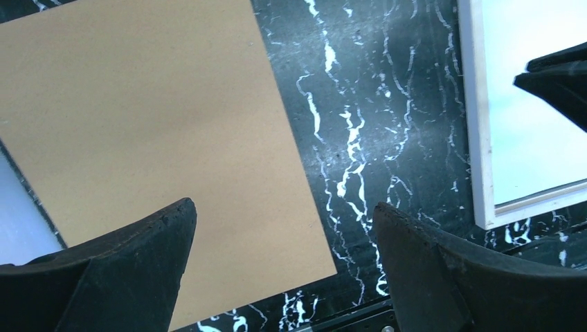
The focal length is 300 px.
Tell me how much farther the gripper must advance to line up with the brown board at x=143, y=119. ~176 millimetres.
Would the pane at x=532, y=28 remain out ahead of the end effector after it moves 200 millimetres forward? Yes.
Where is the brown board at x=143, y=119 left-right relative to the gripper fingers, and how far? 161 millimetres left.
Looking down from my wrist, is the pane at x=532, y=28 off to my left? No.
